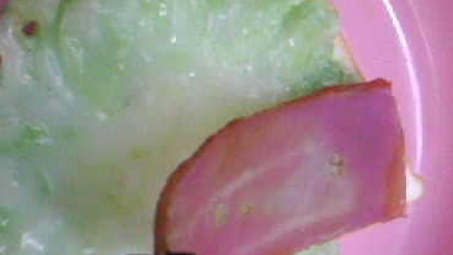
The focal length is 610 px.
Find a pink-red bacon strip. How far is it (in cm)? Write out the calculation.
Location: (305, 171)
Edge pixels: (249, 117), (307, 247)
Span in pixels = sqrt((307 - 249)**2 + (247 - 117)**2) = 142 px
Physical span ~ 4.0 cm
Depth = focal length * physical span / span in pixels = 610 * 4.0 / 142 = 17.2 cm
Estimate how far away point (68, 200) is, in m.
0.152
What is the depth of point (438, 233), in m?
0.199
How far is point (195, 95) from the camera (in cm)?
16.0
